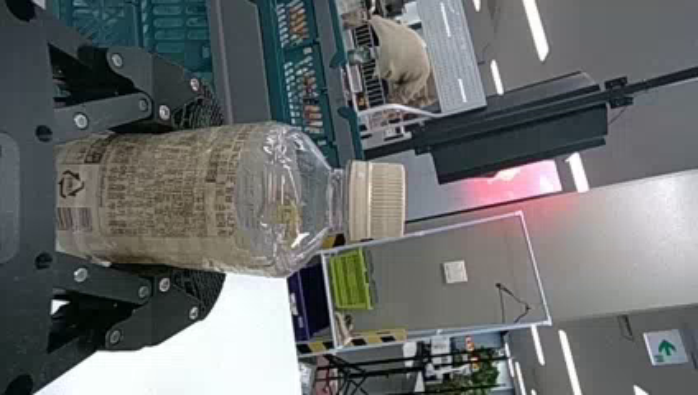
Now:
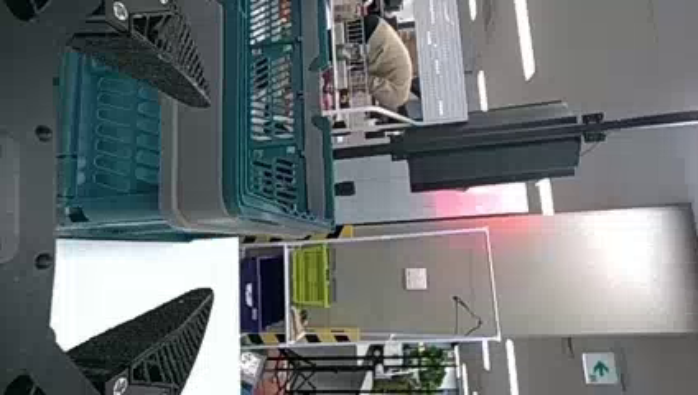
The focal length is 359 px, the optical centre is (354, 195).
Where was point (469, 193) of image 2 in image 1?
[499, 179]
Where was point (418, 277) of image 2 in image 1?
[457, 270]
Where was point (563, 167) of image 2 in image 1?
[592, 137]
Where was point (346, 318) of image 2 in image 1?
[390, 319]
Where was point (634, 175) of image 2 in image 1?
[671, 138]
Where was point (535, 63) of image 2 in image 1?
[548, 41]
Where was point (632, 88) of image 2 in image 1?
[656, 49]
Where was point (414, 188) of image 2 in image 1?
[441, 180]
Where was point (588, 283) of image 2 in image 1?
[637, 256]
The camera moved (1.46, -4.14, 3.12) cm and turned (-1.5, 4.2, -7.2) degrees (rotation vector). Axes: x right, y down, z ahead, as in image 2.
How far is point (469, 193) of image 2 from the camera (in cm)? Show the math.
In image 1: (499, 179)
Lens distortion: small
Without the rotation = (499, 179) rotated by (1.5, -4.2, 7.2) degrees = (471, 186)
Shift in y = 186 - 193 = -7 px, too small to triangulate
Depth ≈ 226.0 cm
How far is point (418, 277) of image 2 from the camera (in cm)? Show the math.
In image 1: (457, 270)
Lens distortion: small
Without the rotation = (457, 270) rotated by (1.5, -4.2, 7.2) degrees = (419, 269)
Shift in y = 269 - 277 = -8 px, too small to triangulate
Depth ≈ 217.6 cm
